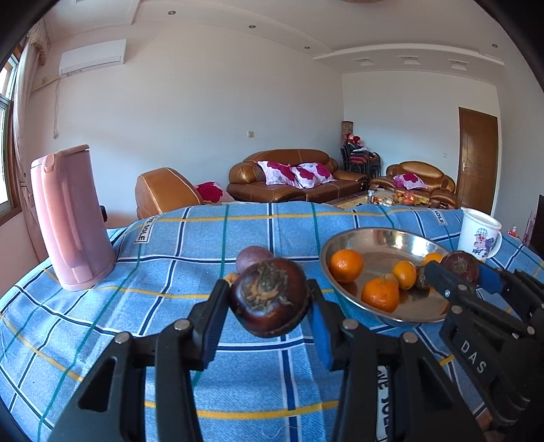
Let me know the depth of the surface at 317,143. Answer in a sentence.
Its depth is about 11.6 feet.
I need to know which of the surface at 301,104 and the surface at 200,226 is farther from the camera. Tell me briefly.
the surface at 301,104
Can you see whether the surface at 304,103 or the surface at 194,79 is farther from the camera? Answer in a sentence.
I'd go with the surface at 304,103.
How far is the surface at 361,132 beyond the surface at 150,143 as seen from the camera? Answer in a sentence.
My estimate is 5.9 feet.
The surface at 304,103 to the surface at 317,143, how far? Tell me briefly.
approx 2.6 feet
